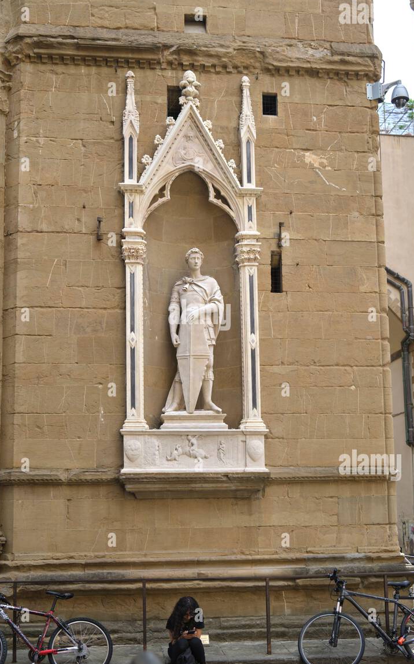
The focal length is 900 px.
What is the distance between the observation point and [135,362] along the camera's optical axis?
1211 centimetres

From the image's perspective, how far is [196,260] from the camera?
41.3 ft

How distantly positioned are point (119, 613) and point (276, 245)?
545 centimetres

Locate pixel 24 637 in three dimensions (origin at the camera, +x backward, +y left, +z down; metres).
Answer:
(-9.99, 2.04, 3.41)

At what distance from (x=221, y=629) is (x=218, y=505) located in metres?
1.58

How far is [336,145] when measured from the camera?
13.3 meters

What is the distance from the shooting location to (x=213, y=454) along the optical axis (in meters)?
12.1

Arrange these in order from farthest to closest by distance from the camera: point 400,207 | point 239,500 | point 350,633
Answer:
point 400,207
point 239,500
point 350,633

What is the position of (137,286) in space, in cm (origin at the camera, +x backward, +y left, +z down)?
(-1229, 94, -62)

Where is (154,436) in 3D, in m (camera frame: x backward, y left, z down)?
(-12.02, 0.70, 1.40)

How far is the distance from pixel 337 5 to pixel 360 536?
7.76 m

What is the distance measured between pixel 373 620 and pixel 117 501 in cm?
359

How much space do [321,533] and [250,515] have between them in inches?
40.0

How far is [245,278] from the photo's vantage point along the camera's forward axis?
41.2 feet

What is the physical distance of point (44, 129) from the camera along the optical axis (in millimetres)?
12624

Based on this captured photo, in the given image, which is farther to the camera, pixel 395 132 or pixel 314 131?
pixel 395 132

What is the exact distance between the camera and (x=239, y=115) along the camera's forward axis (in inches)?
514

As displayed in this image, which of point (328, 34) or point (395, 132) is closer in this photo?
point (328, 34)

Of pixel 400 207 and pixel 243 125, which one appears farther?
pixel 400 207

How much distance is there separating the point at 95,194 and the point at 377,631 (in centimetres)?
680

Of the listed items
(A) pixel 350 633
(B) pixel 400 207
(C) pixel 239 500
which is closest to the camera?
(A) pixel 350 633

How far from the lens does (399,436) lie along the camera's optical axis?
28.3m

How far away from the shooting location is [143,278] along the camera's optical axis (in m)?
12.7
